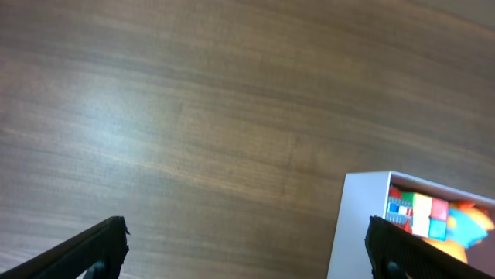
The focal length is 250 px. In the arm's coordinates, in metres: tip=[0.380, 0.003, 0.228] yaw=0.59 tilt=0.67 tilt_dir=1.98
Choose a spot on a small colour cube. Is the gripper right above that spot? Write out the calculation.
Small colour cube: pixel (437, 233)
Spot straight below the gripper: (221, 202)
Error right in the picture ≈ 0.265 m
Error up in the picture ≈ -0.037 m
Picture right, in the arm's axes = (cos(yaw), sin(yaw)) = (cos(0.59), sin(0.59)) = (0.831, 0.556)
Picture up, in the arm's axes = (-sin(yaw), cos(yaw)) = (-0.556, 0.831)
Move = error right × picture right + error up × picture up = 0.265 × (0.831, 0.556) + (-0.037) × (-0.556, 0.831) = (0.241, 0.117) m
Target = tip + move = (0.380, 0.003) + (0.241, 0.117) = (0.621, 0.120) m
Distance to move = √(0.241² + 0.117²) = 0.268 m
Lined up (within 0.02 m)? 0.268 ≥ 0.02, so no
